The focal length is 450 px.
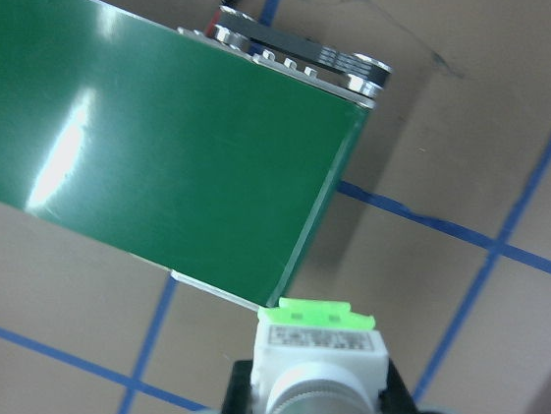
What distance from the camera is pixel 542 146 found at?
34.6 centimetres

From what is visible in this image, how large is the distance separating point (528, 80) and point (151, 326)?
0.367 meters

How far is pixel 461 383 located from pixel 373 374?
0.301 meters

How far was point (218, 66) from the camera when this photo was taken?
28.6 cm

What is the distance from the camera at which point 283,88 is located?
286 millimetres

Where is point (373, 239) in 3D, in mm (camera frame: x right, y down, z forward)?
(81, 27, 372)

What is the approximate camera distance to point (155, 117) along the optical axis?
29.6 centimetres

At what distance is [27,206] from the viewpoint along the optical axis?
0.312 m

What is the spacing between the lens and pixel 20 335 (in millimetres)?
418

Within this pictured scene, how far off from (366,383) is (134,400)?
348mm

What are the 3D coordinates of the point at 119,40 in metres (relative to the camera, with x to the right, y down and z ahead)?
(-0.098, -0.104, 0.287)

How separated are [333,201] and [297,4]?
0.151 meters

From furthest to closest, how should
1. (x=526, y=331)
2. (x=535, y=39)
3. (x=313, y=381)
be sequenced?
1. (x=526, y=331)
2. (x=535, y=39)
3. (x=313, y=381)

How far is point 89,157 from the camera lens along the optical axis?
0.304 m

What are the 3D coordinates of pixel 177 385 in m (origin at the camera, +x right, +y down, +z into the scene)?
(-0.091, 0.165, 0.416)

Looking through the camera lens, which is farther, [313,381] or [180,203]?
[180,203]

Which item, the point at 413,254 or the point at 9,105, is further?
the point at 413,254

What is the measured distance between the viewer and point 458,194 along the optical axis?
1.177 feet

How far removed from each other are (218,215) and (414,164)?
16.1 cm

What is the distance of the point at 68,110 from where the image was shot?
0.982 ft

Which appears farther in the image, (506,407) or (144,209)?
(506,407)

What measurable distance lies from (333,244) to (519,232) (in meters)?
0.148

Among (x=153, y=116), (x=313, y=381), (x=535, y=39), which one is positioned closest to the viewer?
(x=313, y=381)
